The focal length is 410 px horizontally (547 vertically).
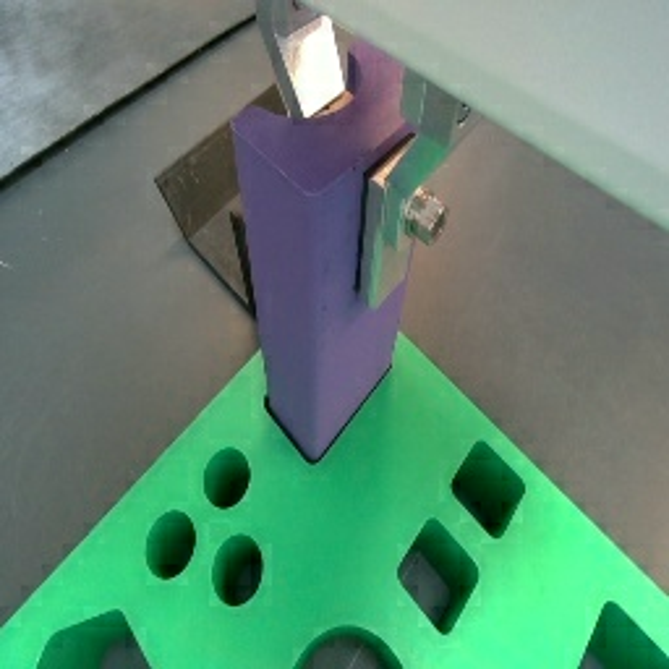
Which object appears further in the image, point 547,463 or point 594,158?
point 547,463

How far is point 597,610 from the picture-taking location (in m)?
0.169

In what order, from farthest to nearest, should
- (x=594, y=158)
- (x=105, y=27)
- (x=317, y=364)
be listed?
(x=105, y=27) > (x=317, y=364) > (x=594, y=158)

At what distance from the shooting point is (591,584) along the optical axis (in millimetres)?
173

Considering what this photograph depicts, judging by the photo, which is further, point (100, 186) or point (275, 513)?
point (100, 186)

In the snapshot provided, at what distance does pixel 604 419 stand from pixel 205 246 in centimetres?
29.1

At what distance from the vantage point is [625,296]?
299 mm

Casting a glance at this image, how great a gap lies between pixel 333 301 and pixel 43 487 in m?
0.210

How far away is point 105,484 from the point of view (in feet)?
0.788

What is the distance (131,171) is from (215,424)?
234mm

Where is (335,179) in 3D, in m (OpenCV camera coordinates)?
(0.003, -0.032, 0.112)

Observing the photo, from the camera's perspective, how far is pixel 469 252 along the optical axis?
0.316m

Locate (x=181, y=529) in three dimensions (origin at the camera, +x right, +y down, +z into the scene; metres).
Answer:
(-0.069, 0.069, 0.194)

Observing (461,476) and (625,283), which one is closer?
(461,476)

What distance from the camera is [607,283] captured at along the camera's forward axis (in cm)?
30.4

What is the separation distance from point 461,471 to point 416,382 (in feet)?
0.160

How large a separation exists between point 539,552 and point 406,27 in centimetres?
17.5

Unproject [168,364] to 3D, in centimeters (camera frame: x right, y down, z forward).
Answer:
(-10.6, 1.4, 27.4)

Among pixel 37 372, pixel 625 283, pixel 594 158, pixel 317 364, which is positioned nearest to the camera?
pixel 594 158

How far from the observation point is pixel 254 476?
192mm

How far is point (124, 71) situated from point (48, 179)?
0.348 ft

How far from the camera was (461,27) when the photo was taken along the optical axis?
6.5 centimetres

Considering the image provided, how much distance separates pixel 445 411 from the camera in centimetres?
20.6
